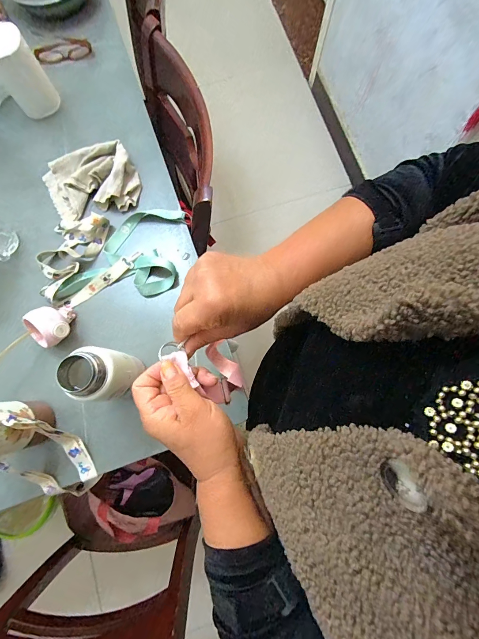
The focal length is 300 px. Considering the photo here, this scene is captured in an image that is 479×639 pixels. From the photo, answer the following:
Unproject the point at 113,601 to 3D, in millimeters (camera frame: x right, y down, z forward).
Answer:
(-413, 920, 958)

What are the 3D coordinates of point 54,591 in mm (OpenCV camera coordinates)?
(-684, 1010, 1084)

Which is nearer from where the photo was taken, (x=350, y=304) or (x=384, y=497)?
(x=384, y=497)

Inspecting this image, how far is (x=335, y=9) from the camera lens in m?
1.222

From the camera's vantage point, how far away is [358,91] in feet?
4.061

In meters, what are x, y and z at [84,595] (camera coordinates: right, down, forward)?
(-0.589, 1.048, 1.113)

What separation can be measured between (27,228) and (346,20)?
4.841 feet

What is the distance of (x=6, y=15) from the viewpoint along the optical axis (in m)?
0.694

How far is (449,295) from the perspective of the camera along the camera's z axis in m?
0.149

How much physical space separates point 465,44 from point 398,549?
4.187 ft

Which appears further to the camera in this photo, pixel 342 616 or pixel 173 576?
pixel 173 576

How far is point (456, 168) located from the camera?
0.295 m

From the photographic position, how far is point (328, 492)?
17.5cm

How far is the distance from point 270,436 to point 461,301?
0.148 m

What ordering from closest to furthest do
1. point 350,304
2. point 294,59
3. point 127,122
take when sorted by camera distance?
point 350,304, point 127,122, point 294,59

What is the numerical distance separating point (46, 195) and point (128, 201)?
0.613ft

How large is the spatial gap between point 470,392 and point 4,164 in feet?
2.979

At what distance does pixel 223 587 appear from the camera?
243mm

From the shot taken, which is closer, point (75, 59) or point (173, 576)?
point (173, 576)

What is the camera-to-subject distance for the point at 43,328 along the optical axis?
1.703 ft

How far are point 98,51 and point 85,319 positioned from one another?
0.620 meters

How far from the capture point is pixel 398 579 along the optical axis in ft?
0.460

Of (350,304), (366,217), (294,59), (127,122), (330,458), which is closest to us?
(330,458)
